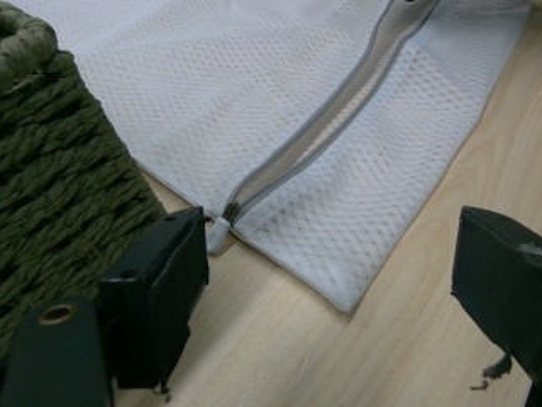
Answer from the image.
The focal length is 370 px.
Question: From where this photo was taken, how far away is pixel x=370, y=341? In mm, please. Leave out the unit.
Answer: 161

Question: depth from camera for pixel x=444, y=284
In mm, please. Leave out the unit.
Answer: 174

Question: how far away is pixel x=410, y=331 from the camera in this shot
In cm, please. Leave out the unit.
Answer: 16.2

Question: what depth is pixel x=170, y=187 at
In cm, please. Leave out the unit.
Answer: 23.0

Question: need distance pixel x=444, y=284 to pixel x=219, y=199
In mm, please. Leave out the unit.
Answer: 130

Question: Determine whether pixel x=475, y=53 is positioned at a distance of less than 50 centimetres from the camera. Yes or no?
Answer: yes

